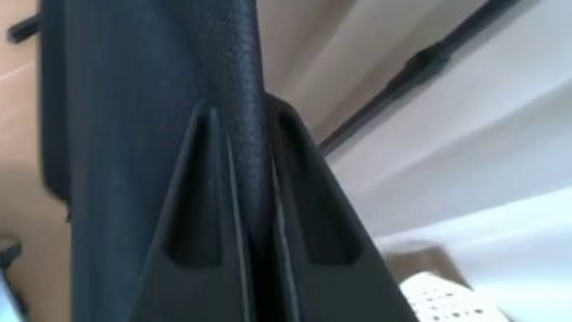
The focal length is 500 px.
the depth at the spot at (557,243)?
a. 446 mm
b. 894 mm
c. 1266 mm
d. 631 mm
b
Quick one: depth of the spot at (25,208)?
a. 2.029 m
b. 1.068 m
b
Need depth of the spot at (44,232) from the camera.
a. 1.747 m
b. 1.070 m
b
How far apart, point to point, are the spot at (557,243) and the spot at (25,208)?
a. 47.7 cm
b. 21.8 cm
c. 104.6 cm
c
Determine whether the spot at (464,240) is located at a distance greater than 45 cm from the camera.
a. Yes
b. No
a
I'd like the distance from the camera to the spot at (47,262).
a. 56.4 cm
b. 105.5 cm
b
